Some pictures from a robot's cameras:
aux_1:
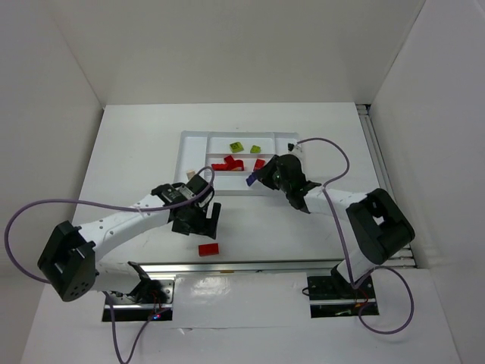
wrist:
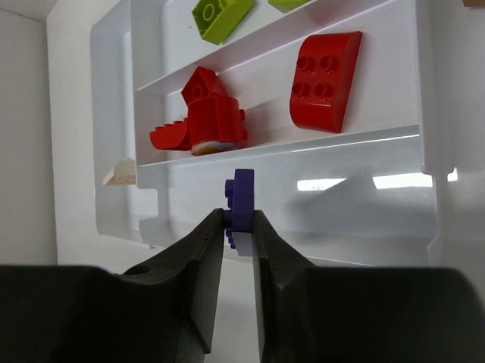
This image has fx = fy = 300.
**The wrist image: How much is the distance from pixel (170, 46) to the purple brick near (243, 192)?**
9.7 inches

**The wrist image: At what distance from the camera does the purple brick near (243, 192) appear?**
5.6 inches

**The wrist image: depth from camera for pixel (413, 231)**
6.5 inches

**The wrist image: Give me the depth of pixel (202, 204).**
11.3 inches

